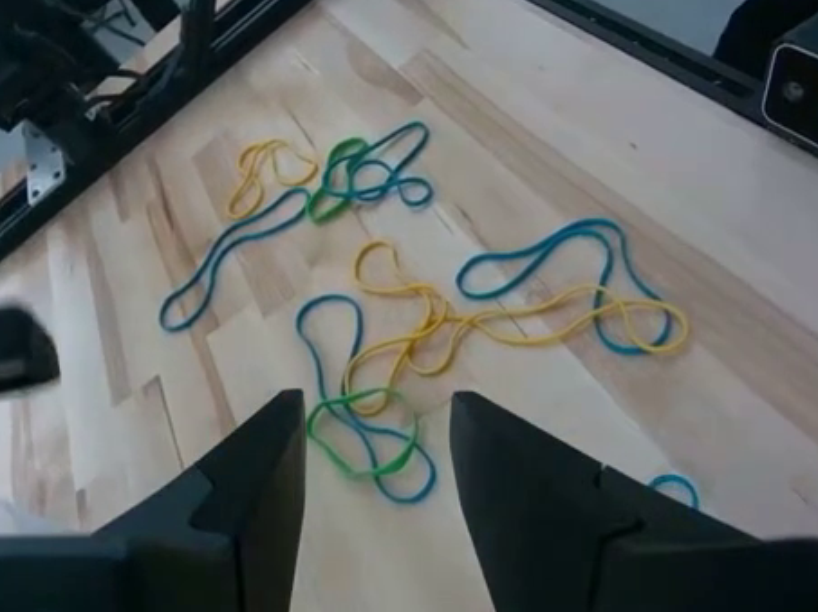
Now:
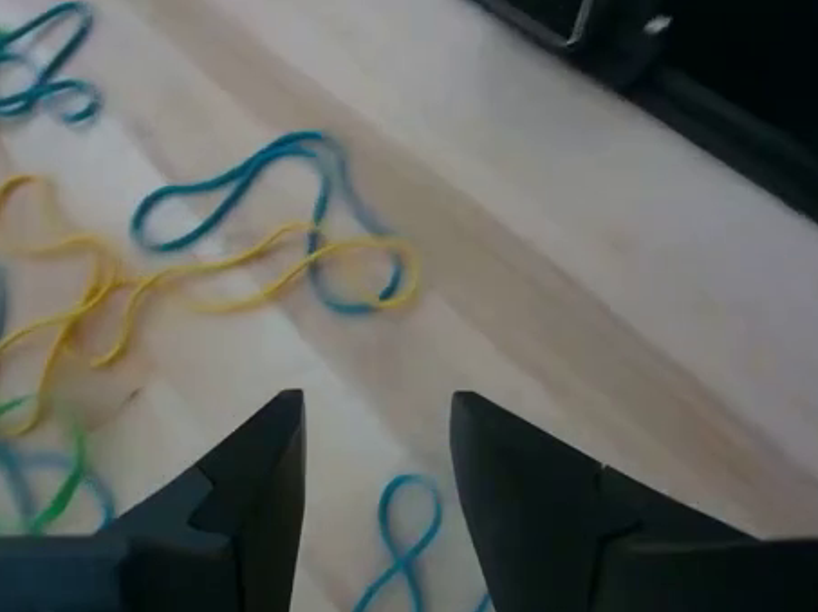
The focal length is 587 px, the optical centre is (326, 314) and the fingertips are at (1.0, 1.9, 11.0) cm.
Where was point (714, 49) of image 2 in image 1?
out of view
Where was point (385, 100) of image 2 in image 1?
[664, 199]
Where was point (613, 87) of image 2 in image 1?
out of view
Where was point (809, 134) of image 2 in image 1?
out of view
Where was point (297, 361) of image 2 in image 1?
[581, 385]
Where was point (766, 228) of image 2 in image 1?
out of view
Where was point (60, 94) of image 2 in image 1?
[405, 186]
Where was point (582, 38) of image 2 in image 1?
out of view
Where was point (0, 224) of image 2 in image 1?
[361, 273]
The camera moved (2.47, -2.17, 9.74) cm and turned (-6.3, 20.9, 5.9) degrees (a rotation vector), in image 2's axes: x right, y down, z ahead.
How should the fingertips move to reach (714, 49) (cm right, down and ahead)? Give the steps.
Same point in image 1: out of view, so can't triangulate
Depth by eye ≈ 19.4 cm
Right of the camera ≈ 13.0 cm
Down from the camera ≈ -8.9 cm
Offset = (right, down, depth) - fingertips = (13.0, -8.9, 19.4) - (1.0, 1.9, 11.0) = (12.0, -10.8, 8.4) cm
Between the fingers? no
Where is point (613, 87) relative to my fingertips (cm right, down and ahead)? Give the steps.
Same point in image 1: out of view, so can't triangulate
Depth by eye ≈ 20.6 cm
Right of the camera ≈ 10.2 cm
Down from the camera ≈ -8.1 cm
Offset = (right, down, depth) - fingertips = (10.2, -8.1, 20.6) - (1.0, 1.9, 11.0) = (9.2, -10.0, 9.6) cm
Between the fingers? no
